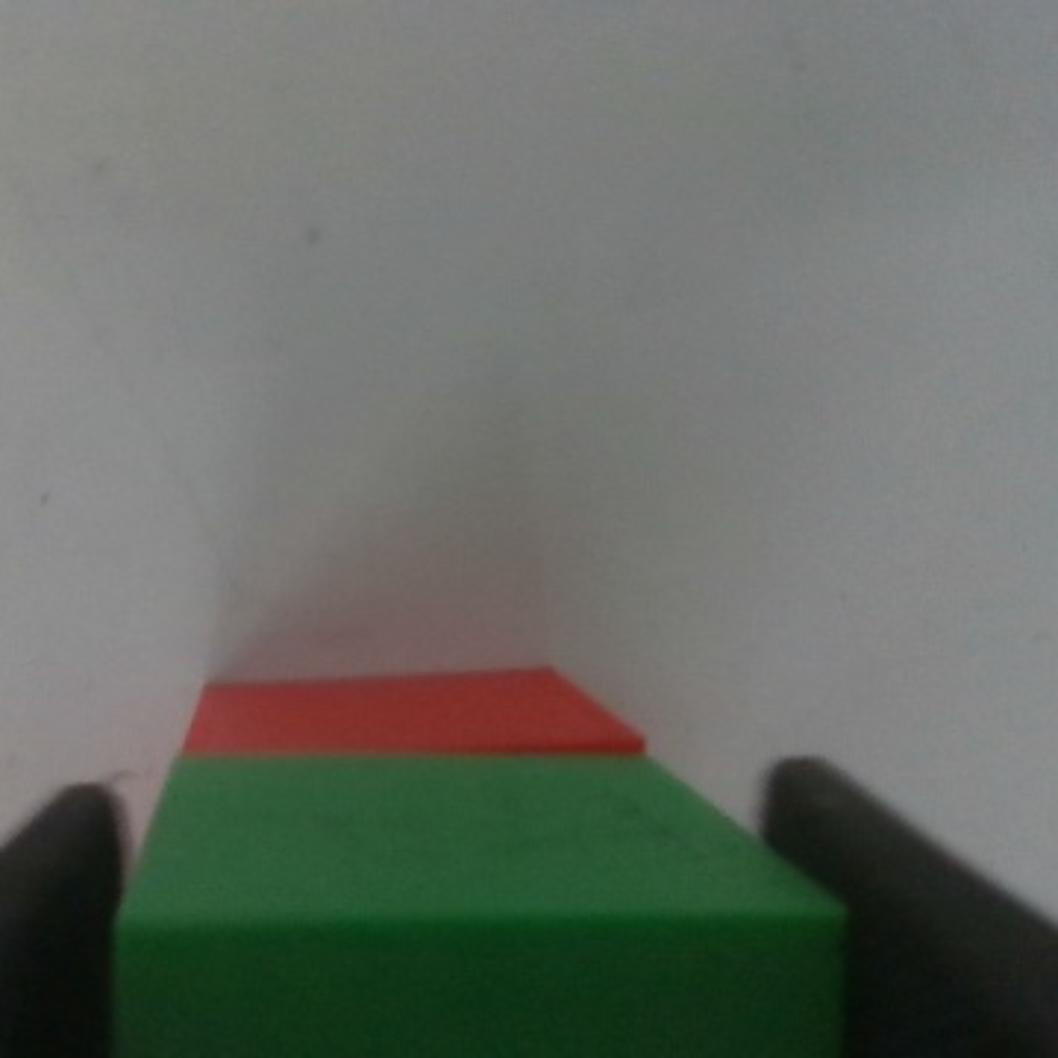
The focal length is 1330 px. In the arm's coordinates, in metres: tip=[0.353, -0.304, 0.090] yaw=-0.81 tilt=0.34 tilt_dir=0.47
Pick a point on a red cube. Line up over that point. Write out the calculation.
Red cube: at (404, 715)
Going straight down, the gripper lands at: (459, 855)
Error right in the picture ≈ -0.001 m
Error up in the picture ≈ 0.004 m
Picture right, in the arm's axes = (cos(yaw), sin(yaw)) = (cos(-0.81), sin(-0.81)) = (0.689, -0.724)
Picture up, in the arm's axes = (-sin(yaw), cos(yaw)) = (0.724, 0.689)
Move = error right · picture right + error up · picture up = -0.001 · (0.689, -0.724) + 0.004 · (0.724, 0.689) = (0.002, 0.003) m
Target = tip + move = (0.353, -0.304) + (0.002, 0.003) = (0.355, -0.301) m
Length of the move = √(0.002² + 0.003²) = 0.004 m
Lined up already (within 0.02 m)? 0.004 < 0.02, so yes
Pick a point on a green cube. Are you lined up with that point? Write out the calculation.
Green cube: at (462, 900)
Going straight down, the gripper lands at: (459, 855)
Error right in the picture ≈ -0.002 m
Error up in the picture ≈ 0.003 m
Picture right, in the arm's axes = (cos(yaw), sin(yaw)) = (cos(-0.81), sin(-0.81)) = (0.689, -0.724)
Picture up, in the arm's axes = (-sin(yaw), cos(yaw)) = (0.724, 0.689)
Move = error right · picture right + error up · picture up = -0.002 · (0.689, -0.724) + 0.003 · (0.724, 0.689) = (0.001, 0.004) m
Target = tip + move = (0.353, -0.304) + (0.001, 0.004) = (0.354, -0.300) m
Length of the move = √(0.001² + 0.004²) = 0.004 m
Lined up (within 0.02 m)? 0.004 < 0.02, so yes
